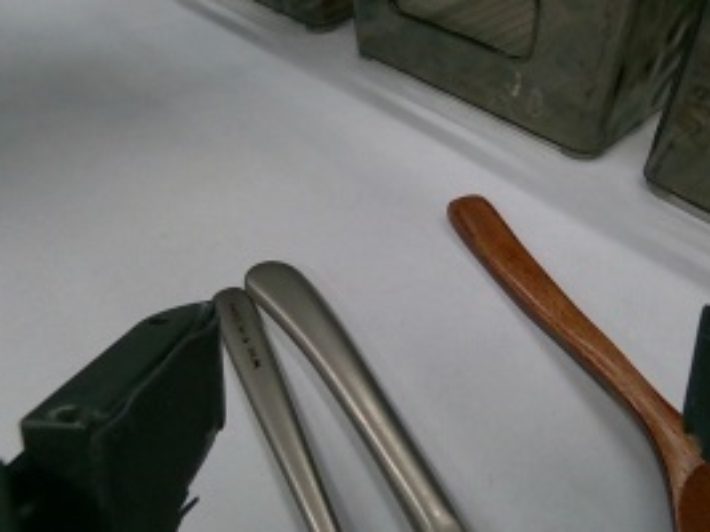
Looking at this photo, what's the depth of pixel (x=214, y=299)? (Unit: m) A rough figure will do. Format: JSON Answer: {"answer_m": 0.19}
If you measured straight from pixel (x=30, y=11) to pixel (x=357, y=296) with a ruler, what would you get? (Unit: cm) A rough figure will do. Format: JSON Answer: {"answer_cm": 35}
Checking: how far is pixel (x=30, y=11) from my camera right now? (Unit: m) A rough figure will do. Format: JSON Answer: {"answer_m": 0.40}
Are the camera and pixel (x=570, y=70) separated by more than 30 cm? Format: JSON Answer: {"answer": false}
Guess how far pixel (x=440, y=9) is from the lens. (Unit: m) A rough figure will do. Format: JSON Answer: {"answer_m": 0.25}
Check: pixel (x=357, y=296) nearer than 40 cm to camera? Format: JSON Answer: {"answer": true}
